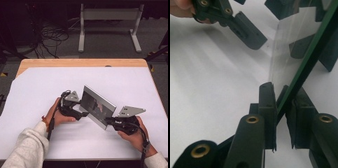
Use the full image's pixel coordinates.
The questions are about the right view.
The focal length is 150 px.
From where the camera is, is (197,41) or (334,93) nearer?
(334,93)

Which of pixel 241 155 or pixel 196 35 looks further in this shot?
pixel 196 35

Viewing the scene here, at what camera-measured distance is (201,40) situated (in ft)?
0.852

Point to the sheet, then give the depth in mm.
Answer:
[187,87], 200 mm

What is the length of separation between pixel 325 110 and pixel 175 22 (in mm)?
310

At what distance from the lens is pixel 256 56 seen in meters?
0.219

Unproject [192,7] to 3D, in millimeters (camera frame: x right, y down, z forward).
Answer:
(-80, -102, 207)

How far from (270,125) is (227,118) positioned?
0.328 feet

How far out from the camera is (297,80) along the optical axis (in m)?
0.068

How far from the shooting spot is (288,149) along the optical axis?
0.452 ft

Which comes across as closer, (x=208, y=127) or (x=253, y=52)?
(x=208, y=127)

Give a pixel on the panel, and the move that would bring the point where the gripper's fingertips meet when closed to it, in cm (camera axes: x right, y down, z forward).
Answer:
(314,49), offset (0.4, -1.9, -5.7)

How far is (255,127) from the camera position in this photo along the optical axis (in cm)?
6.4

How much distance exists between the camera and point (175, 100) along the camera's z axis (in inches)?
7.48

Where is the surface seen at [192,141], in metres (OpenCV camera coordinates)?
(-0.061, 0.057, 0.156)

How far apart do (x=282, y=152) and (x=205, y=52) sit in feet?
0.593

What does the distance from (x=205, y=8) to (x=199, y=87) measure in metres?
0.099

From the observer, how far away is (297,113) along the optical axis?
0.072 m

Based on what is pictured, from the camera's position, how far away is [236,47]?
0.779ft
